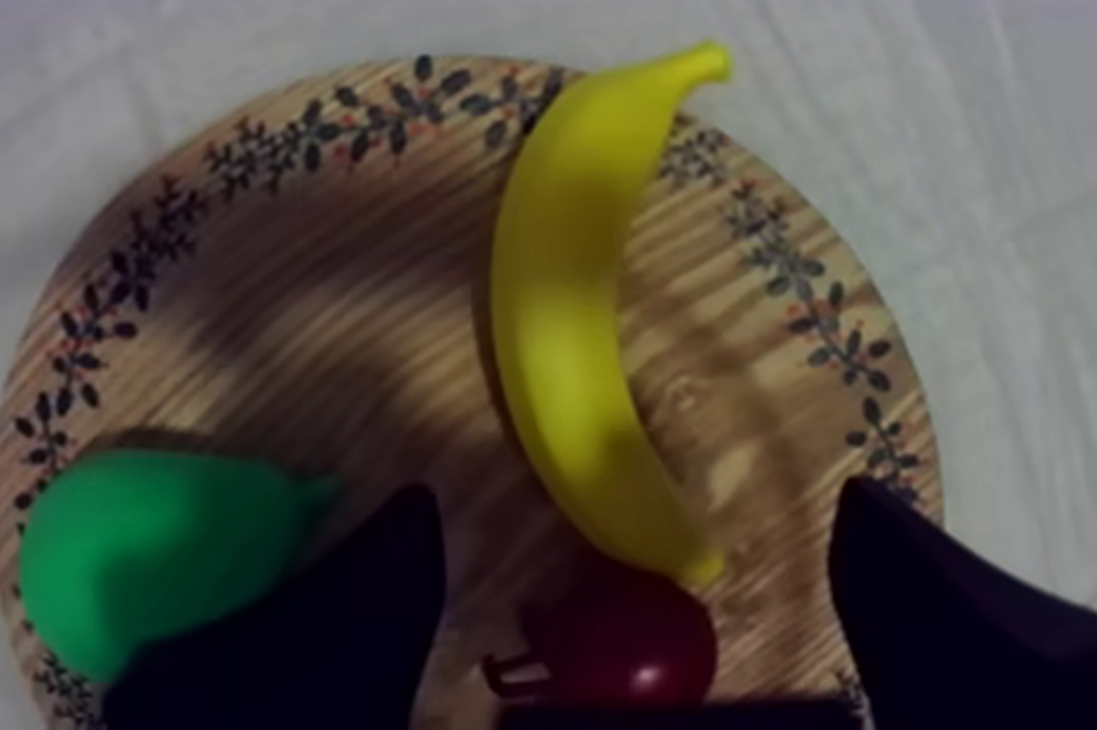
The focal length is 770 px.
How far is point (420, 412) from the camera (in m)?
0.22
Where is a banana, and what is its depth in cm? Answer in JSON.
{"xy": [589, 158], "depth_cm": 18.9}
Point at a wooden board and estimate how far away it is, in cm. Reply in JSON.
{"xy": [253, 327], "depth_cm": 20.2}
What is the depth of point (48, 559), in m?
0.14
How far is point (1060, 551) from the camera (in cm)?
28.0
